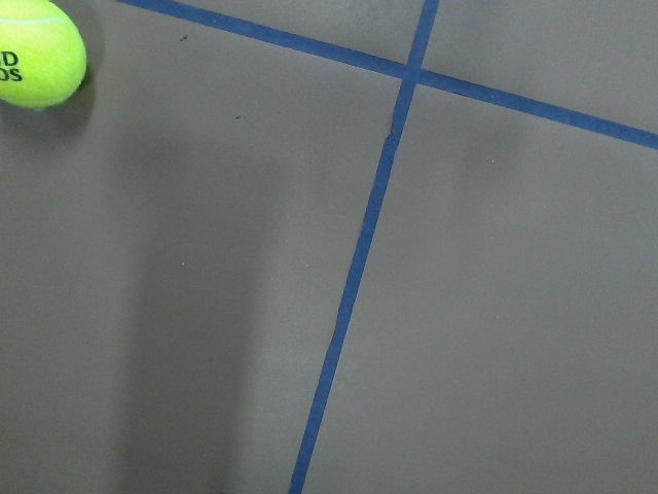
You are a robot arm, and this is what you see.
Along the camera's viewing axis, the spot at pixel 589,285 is 13.6 inches out.
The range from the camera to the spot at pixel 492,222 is 13.4 inches.
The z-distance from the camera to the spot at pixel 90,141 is 13.3 inches.
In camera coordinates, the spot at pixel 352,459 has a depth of 14.1 inches.
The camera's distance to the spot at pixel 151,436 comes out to 14.1 inches.
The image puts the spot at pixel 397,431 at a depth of 14.1 inches.
